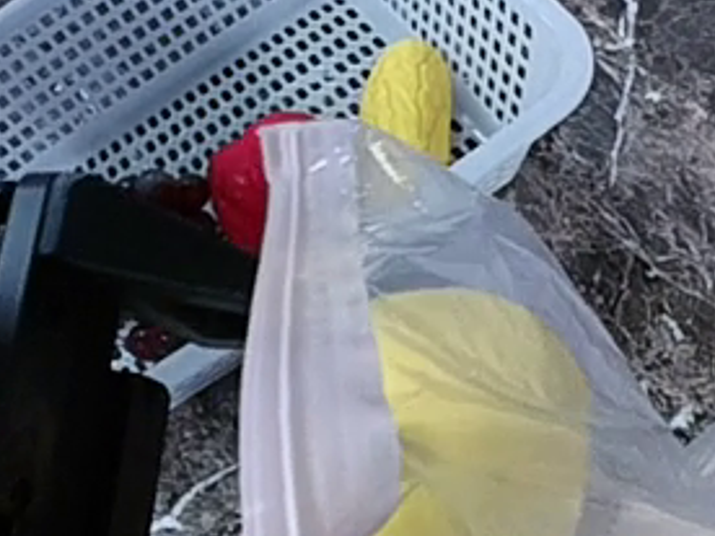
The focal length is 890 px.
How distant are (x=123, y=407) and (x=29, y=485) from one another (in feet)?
0.121

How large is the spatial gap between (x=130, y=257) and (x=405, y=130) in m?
0.294

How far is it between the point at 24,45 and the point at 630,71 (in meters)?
0.354

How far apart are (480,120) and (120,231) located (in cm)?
34.5

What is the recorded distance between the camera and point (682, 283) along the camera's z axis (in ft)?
1.422

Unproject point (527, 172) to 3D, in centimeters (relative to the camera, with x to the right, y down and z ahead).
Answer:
(9.3, -5.1, 47.8)

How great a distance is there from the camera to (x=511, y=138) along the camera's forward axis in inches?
14.56

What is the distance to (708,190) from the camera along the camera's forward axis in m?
0.449

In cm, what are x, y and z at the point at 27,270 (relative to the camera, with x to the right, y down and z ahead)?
(-6.4, 0.1, 16.5)

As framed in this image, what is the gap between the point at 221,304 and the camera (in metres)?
0.176

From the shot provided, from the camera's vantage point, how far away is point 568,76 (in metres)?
0.377

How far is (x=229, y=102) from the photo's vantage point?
1.745 feet

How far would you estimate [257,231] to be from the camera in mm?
425

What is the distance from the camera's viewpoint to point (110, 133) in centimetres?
53.8

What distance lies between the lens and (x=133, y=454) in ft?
0.666

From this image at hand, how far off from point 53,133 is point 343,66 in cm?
18.5

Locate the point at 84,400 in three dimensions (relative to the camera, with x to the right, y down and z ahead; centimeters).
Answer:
(-5.9, 3.0, 18.7)
